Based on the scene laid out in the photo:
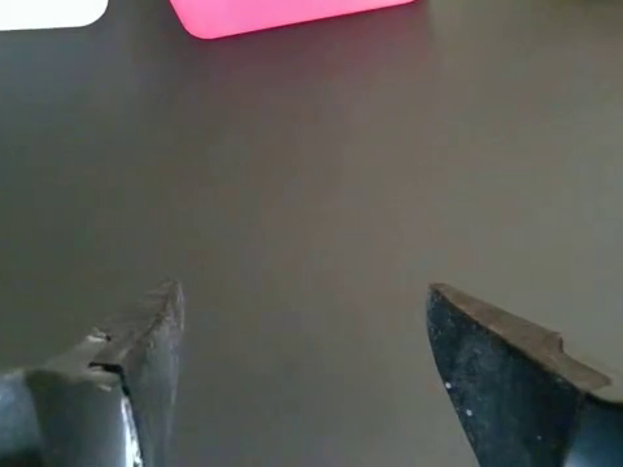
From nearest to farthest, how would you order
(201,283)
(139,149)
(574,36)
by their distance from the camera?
(201,283)
(139,149)
(574,36)

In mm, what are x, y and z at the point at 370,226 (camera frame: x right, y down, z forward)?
(33, -4, 246)

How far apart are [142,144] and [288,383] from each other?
0.170 m

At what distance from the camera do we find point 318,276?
0.236 meters

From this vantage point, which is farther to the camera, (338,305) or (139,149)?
(139,149)

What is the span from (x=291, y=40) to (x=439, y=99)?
106 millimetres

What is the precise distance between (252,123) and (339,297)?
0.122 meters

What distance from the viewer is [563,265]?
0.788 feet

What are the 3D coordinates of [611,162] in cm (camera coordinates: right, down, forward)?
(17.6, -4.2, 26.1)

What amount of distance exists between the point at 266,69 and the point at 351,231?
0.411ft

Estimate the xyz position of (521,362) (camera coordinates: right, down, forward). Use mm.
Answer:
(34, 21, 72)

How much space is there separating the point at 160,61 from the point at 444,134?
194 millimetres

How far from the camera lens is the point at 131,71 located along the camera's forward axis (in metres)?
0.279

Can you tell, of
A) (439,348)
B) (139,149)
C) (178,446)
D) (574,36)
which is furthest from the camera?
(574,36)

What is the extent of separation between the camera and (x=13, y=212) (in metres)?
0.246

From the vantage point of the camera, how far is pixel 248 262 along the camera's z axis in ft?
0.781

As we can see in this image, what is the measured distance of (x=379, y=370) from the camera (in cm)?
22.1

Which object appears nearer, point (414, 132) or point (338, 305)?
point (338, 305)

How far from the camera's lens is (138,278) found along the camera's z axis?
0.234 m

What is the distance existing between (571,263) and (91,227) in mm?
274

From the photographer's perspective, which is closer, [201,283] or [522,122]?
[201,283]

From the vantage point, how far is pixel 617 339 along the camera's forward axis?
0.228 meters

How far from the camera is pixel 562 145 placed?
0.866 ft
